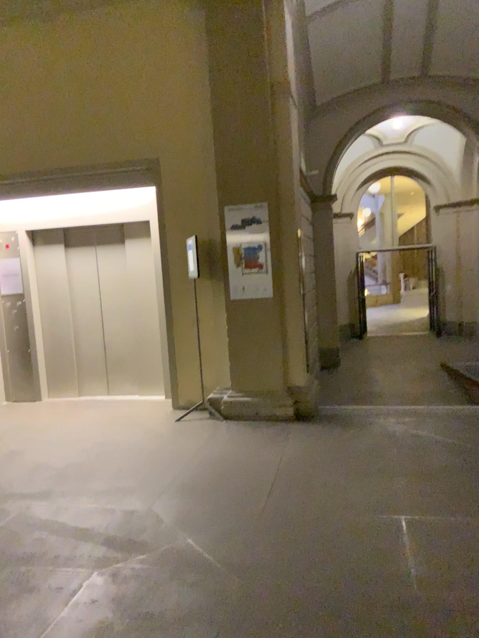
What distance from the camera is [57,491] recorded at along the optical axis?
11.8ft

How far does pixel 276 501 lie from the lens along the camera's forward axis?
10.6ft

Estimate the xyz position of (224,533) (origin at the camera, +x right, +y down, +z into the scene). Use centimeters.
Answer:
(-8, 120, 287)

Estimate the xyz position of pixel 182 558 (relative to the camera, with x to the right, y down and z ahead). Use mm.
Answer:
(-282, 1235, 2654)

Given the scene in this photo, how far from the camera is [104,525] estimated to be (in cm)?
305

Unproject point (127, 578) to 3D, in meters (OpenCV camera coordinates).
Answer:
(-0.53, 1.26, 2.51)

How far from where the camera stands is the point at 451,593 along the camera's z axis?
2.26 meters

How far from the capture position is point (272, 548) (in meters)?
2.69

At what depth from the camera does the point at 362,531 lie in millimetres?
2803

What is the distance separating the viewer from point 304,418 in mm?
4898

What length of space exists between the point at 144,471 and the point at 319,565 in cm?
171

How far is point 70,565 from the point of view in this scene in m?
2.66

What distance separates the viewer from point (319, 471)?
12.0 feet

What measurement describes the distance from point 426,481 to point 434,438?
2.67 feet
